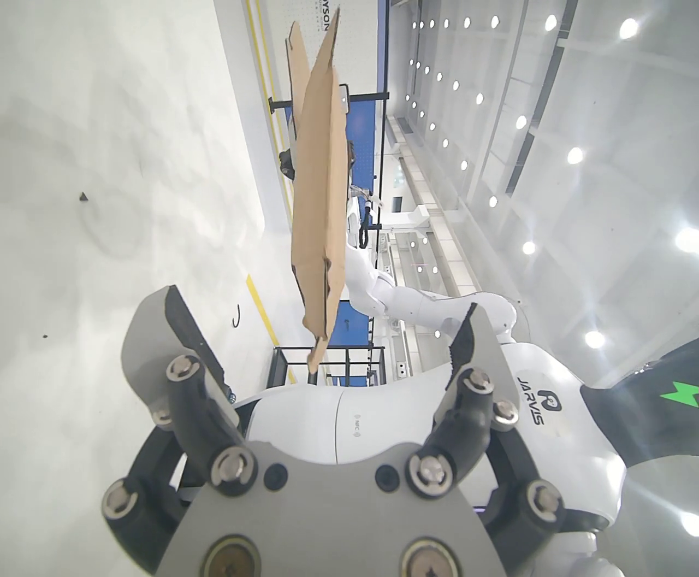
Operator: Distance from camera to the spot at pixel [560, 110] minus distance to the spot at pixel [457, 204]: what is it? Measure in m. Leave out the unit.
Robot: -2.35
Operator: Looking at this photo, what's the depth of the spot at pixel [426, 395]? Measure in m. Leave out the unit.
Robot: 0.46
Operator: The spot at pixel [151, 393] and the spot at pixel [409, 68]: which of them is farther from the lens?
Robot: spot at pixel [409, 68]
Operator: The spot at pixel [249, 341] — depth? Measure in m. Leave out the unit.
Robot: 2.02
